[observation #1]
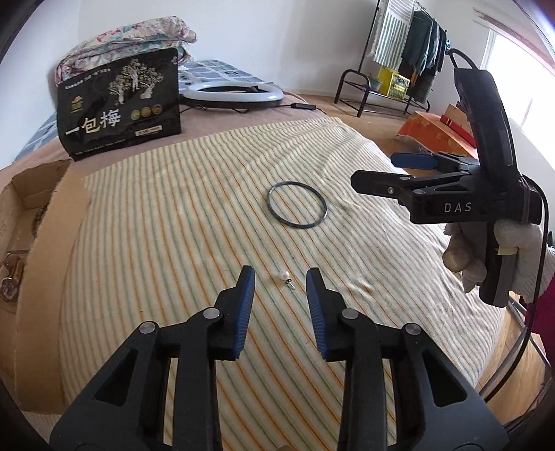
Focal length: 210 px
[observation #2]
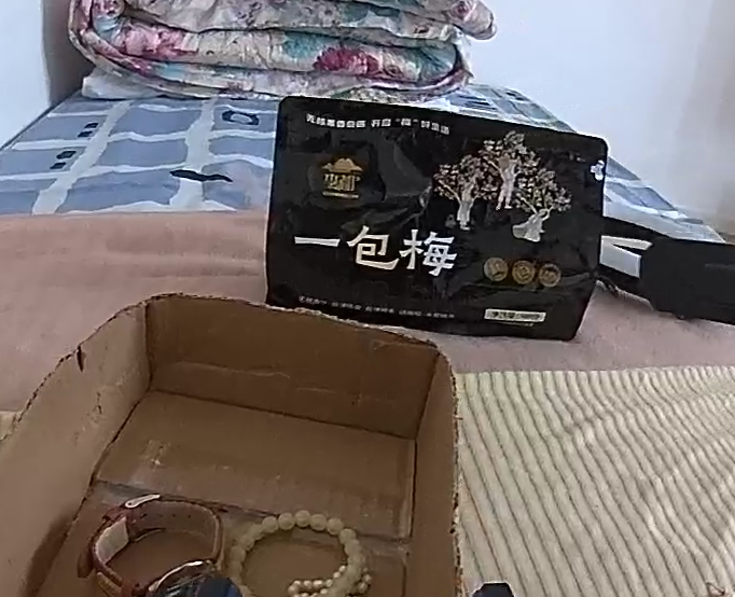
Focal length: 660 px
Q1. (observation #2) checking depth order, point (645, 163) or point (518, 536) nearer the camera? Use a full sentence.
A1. Measured from the camera, the closer of point (645, 163) and point (518, 536) is point (518, 536).

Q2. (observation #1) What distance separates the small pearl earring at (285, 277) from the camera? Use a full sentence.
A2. The picture puts the small pearl earring at (285, 277) at a depth of 17.6 cm.

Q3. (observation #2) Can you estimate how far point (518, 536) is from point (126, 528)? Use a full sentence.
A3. Point (126, 528) and point (518, 536) sit about 18.5 cm from each other.

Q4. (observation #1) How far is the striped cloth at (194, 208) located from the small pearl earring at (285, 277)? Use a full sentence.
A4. The vector from the striped cloth at (194, 208) to the small pearl earring at (285, 277) has a length of 11.5 cm.

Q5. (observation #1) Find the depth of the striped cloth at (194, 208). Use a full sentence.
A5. The camera sees the striped cloth at (194, 208) at a depth of 21.0 cm.

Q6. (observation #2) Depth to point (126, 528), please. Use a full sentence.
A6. The picture puts point (126, 528) at a depth of 26.0 cm.

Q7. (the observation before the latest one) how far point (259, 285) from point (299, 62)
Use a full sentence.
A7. Taking depth into account, point (259, 285) and point (299, 62) are 196.5 cm apart.

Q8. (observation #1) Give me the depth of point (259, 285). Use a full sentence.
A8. Point (259, 285) is at a depth of 16.9 cm.

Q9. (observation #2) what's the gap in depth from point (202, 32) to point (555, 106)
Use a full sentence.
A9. Point (555, 106) is farther from the camera than point (202, 32) by 65.9 cm.

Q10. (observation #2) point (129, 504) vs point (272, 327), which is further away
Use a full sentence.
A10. Of point (129, 504) and point (272, 327), the one sitting further away is point (272, 327).

